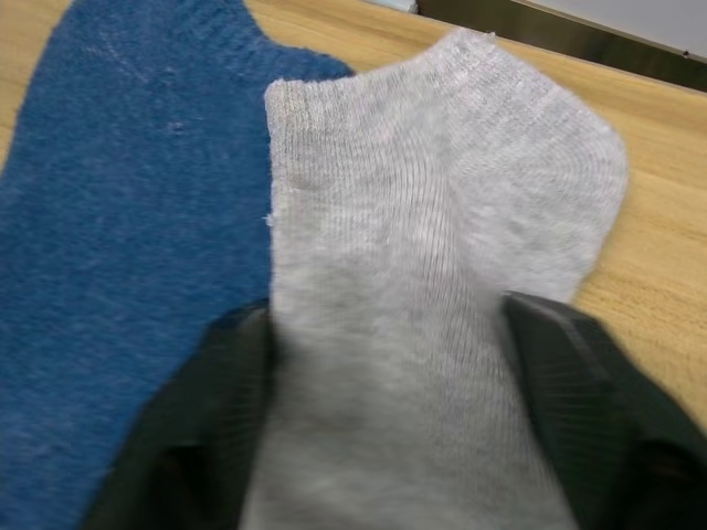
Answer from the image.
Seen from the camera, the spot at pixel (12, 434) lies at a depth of 8.6 centimetres.
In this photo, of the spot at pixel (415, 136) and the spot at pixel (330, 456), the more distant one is the spot at pixel (415, 136).
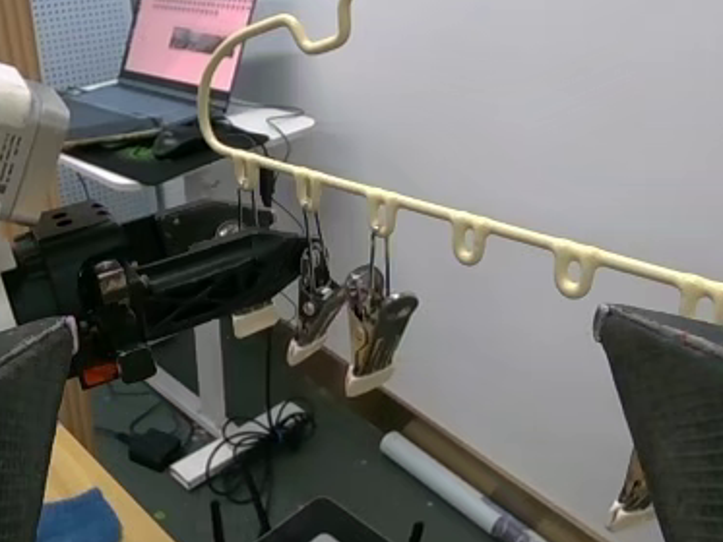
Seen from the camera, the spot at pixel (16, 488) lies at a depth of 7.9 centimetres.
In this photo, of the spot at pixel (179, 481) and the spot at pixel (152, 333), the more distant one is the spot at pixel (179, 481).
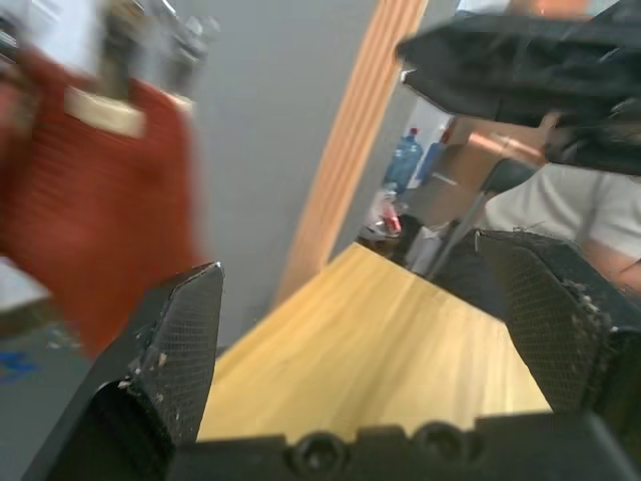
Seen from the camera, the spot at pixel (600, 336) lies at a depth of 6.1 centimetres.
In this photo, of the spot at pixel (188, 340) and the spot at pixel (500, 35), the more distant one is the spot at pixel (500, 35).
